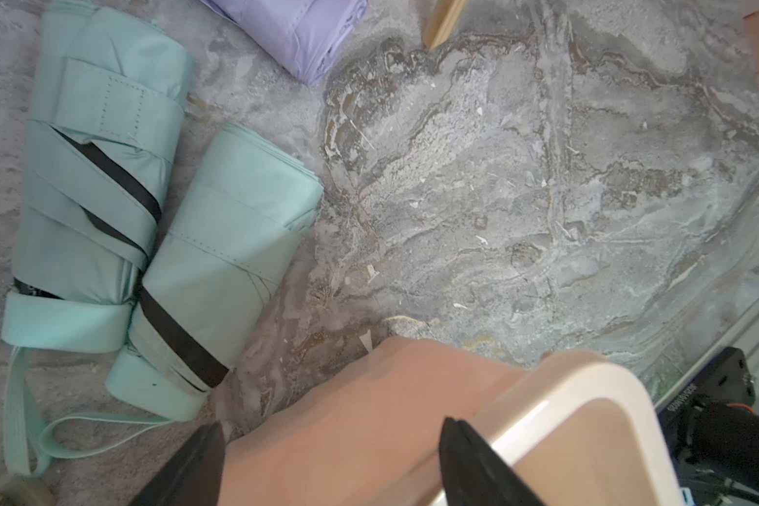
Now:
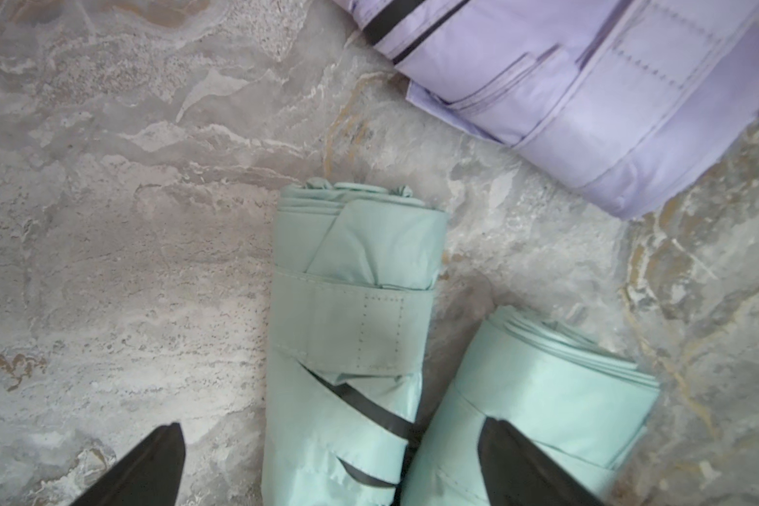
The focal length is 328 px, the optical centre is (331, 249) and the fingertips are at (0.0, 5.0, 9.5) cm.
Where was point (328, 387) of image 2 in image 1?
[74, 145]
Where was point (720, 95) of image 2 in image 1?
[331, 0]
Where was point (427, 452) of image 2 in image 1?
[170, 227]
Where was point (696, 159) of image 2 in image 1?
[324, 36]
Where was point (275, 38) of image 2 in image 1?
out of view
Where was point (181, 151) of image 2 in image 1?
out of view
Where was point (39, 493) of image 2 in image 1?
out of view
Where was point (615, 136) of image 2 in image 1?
[284, 13]
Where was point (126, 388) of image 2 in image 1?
out of view
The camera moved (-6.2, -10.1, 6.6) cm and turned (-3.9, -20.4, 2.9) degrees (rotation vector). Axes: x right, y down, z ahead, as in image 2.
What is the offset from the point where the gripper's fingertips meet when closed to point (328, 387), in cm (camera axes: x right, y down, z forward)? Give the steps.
Same point in image 1: (74, 145)
Lens distortion: small
Without the rotation = (74, 145) rotated by (3.9, 20.4, -2.9) degrees = (219, 149)
Disparity in y = 149 − 387 = -238 px
Pixels from centre = 149 − 249 = -100 px
Depth = (focal length × move down − pixels from centre × move ahead) ÷ disparity = (328 × (-10.1) − (-100) × 6.6) ÷ (-238) = (-3312.8 − (-660)) ÷ (-238) = -2652.8 ÷ (-238) = 11.1 cm
Right of the camera ≈ -0.1 cm
Down from the camera ≈ 4.4 cm
Offset = (right, down, depth) − fingertips = (-0.1, 4.4, 11.1) − (0.0, 5.0, 9.5) = (-0.1, -0.6, 1.6) cm
Would closing now pinch that exact spot? no
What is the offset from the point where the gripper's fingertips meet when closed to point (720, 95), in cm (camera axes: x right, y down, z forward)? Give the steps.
Same point in image 1: (331, 0)
Lens distortion: small
Without the rotation = (331, 0) rotated by (3.9, 20.4, -2.9) degrees = (441, -57)
Disparity in x = 441 − 720 = -279 px
Pixels from centre = 441 − 331 = 110 px
Depth = (focal length × move right − pixels from centre × move ahead) ÷ disparity = (328 × (-6.2) − 110 × 6.6) ÷ (-279) = (-2033.6 − 726) ÷ (-279) = -2759.6 ÷ (-279) = 9.9 cm
Right of the camera ≈ 11.7 cm
Down from the camera ≈ -4.4 cm
Offset = (right, down, depth) − fingertips = (11.7, -4.4, 9.9) − (0.0, 5.0, 9.5) = (11.7, -9.4, 0.4) cm
Would closing now pinch that exact spot? no
